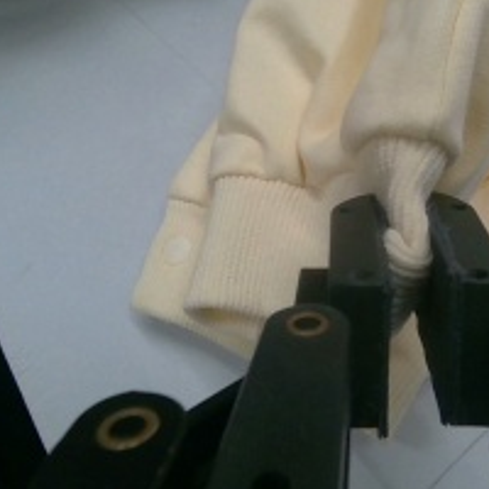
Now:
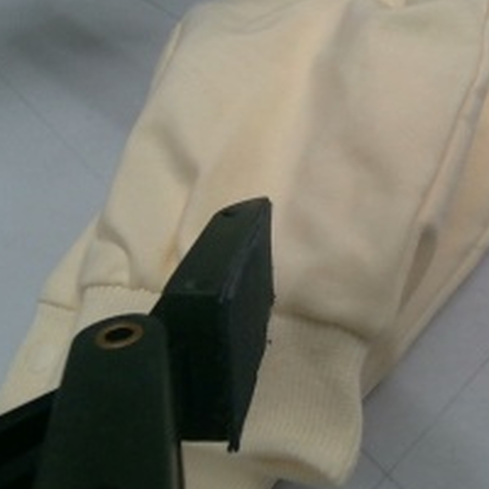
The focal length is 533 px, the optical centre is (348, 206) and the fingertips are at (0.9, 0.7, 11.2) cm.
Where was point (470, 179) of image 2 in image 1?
out of view
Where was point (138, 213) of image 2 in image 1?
[263, 103]
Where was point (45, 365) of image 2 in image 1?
[181, 258]
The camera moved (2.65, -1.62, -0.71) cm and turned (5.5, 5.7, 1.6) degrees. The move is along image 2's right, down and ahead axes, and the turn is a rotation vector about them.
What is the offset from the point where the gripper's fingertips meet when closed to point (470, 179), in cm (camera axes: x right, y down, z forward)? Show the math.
Same point in image 1: out of view, so can't triangulate
Depth ≈ 19.4 cm
Right of the camera = (x - centre x) × depth / focal length = (470 - 348) × 19.4 / 533 = 4.4 cm
Down from the camera = (y - centre y) × depth / focal length = (179 - 206) × 19.4 / 533 = -1.0 cm
From the fingertips = (right, down, depth) - fingertips = (4.4, -1.0, 19.4) - (0.9, 0.7, 11.2) = (3.5, -1.7, 8.2) cm
Between the fingers? no
